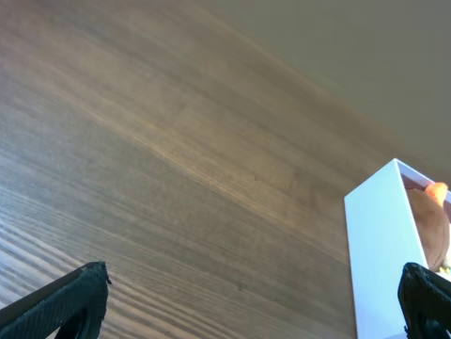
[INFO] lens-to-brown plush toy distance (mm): 341
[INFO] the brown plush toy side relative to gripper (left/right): right
